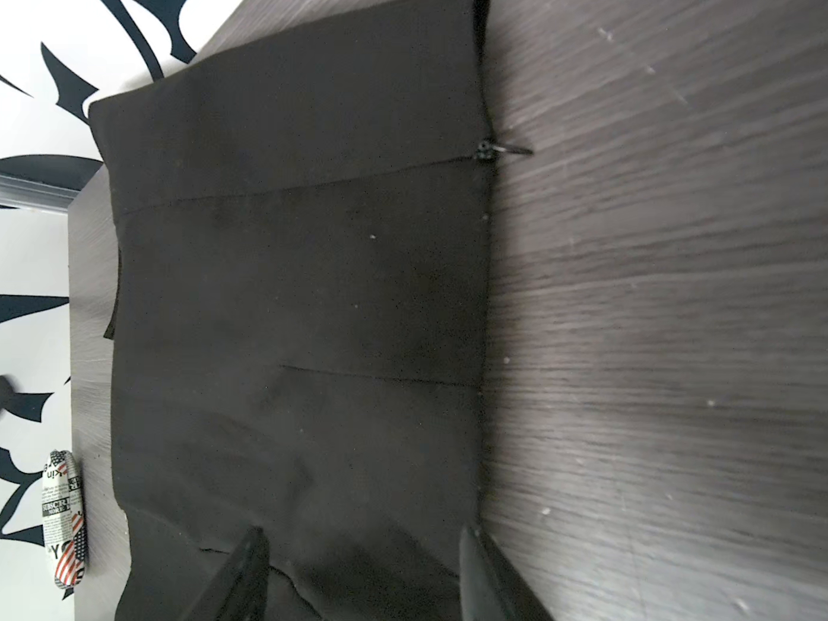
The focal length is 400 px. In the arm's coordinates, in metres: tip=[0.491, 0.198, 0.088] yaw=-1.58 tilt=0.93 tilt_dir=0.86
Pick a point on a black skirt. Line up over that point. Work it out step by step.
Black skirt: pixel (302, 173)
Where the gripper would land: (478, 490)
Error right in the picture ≈ -0.075 m
Error up in the picture ≈ 0.119 m
Picture right, in the arm's axes = (cos(yaw), sin(yaw)) = (cos(-1.58), sin(-1.58)) = (-0.009, -1.000)
Picture up, in the arm's axes = (-sin(yaw), cos(yaw)) = (1.000, -0.009)
Move = error right × picture right + error up × picture up = -0.075 × (-0.009, -1.000) + 0.119 × (1.000, -0.009) = (0.120, 0.074) m
Goal = tip + move = (0.491, 0.198) + (0.120, 0.074) = (0.611, 0.272) m
Distance to move = √(0.120² + 0.074²) = 0.141 m
Lined up already (within 0.02 m)? 0.141 ≥ 0.02, so no
